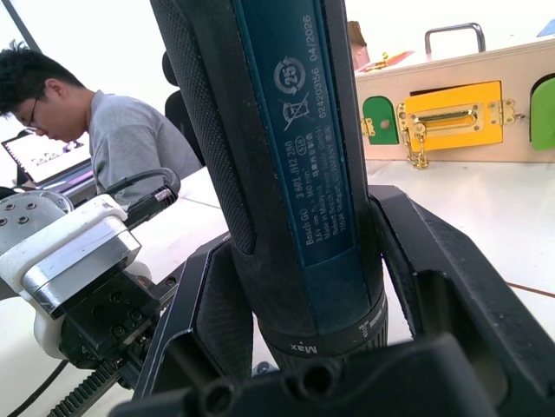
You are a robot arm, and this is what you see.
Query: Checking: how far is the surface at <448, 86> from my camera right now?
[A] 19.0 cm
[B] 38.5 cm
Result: B
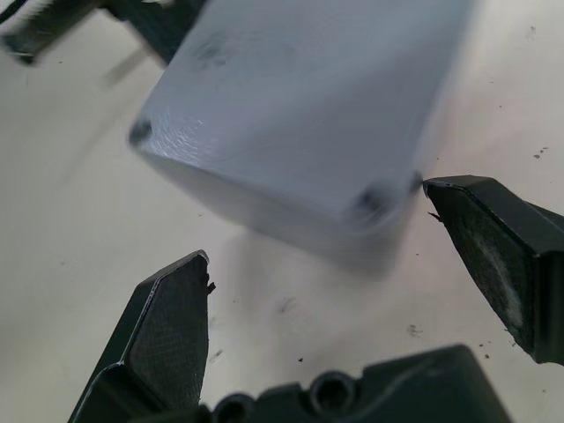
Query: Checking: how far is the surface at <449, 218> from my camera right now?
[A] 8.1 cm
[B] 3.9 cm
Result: A
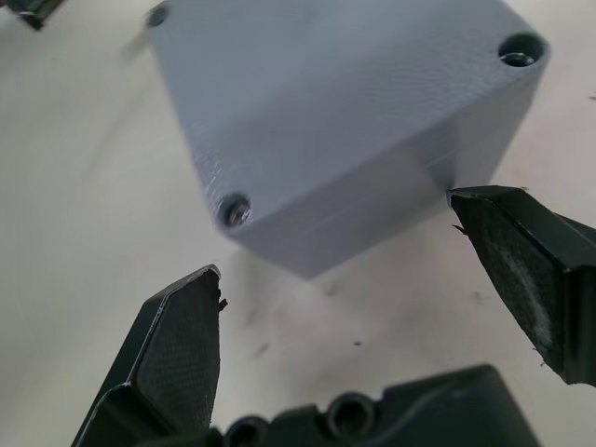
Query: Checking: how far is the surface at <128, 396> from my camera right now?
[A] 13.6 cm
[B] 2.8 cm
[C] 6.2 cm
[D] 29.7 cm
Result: C
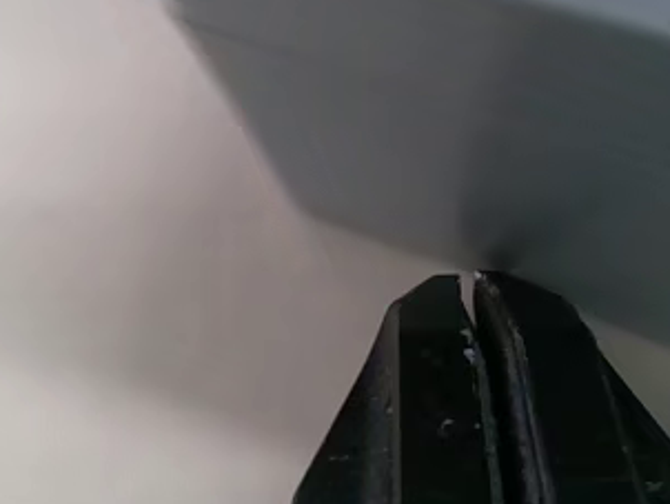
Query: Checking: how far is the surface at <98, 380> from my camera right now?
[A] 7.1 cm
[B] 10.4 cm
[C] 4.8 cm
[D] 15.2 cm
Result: B
